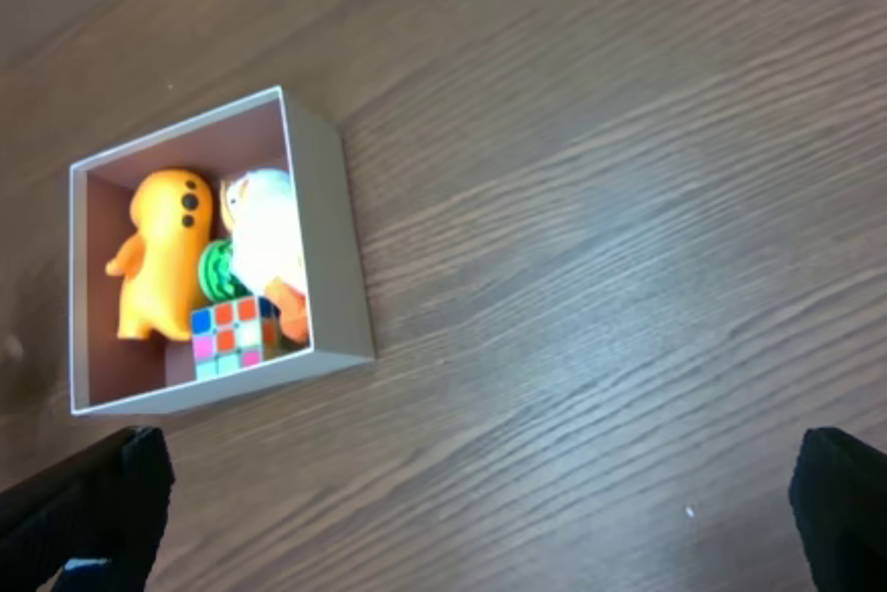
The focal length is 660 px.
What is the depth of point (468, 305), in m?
0.479
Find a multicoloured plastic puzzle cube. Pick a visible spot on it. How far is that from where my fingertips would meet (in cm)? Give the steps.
Where the fingertips would meet: at (468, 465), depth ≈ 9.5 cm
Multicoloured plastic puzzle cube: at (235, 327), depth ≈ 46.5 cm
Forward = object depth - fingertip depth = 46.5 - 9.5 = 37.0 cm
Right of the fingertips ≈ -16.6 cm
Down from the fingertips ≈ 3.8 cm
Distance = sqrt(forward^2 + right^2 + down^2) = sqrt(37.0^2 + (-16.6)^2 + 3.8^2) = 40.7 cm
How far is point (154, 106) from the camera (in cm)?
62.5
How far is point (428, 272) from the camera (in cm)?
49.5
